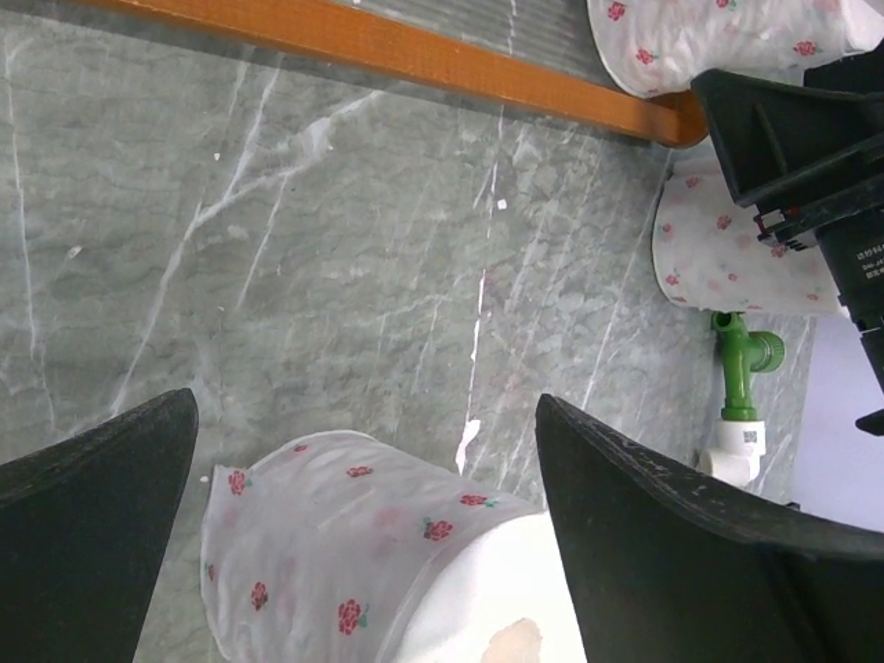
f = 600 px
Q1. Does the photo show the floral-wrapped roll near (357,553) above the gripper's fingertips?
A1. no

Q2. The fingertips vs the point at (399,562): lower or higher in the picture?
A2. higher

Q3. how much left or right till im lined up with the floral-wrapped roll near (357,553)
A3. left 0.003 m

